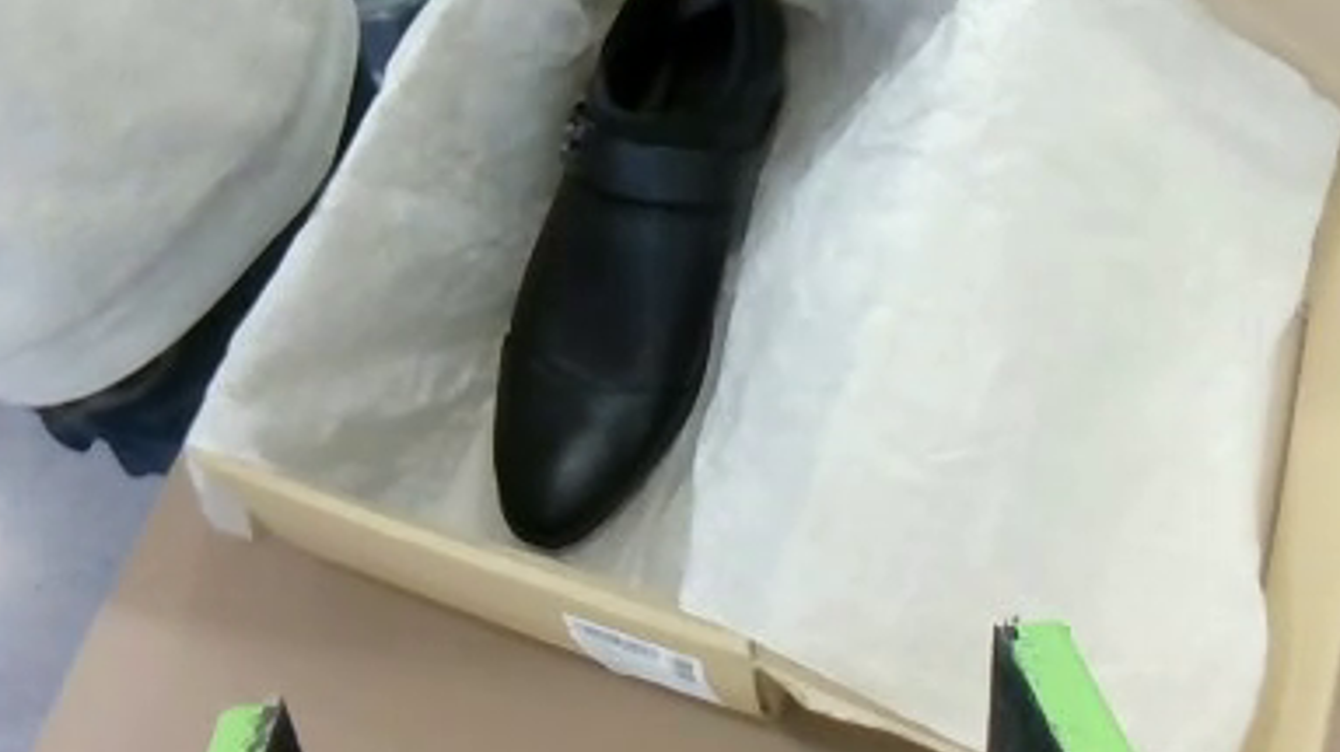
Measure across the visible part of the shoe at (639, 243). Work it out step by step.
Actual size ≈ 7.6 cm
Edges: (546, 217), (725, 267)
Size in pixels = √((725 - 546)² + (267 - 217)²) = 186 px
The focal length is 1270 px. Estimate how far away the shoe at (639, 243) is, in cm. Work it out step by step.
Distance from the camera = focal length · actual size / size in pixels = 1270 · 7.6 / 186 = 51.9 cm
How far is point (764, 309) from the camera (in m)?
0.434
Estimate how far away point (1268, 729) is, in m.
0.421
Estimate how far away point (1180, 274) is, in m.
0.481
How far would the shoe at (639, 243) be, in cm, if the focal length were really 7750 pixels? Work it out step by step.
Distance from the camera = focal length · actual size / size in pixels = 7750 · 7.6 / 186 = 316.7 cm
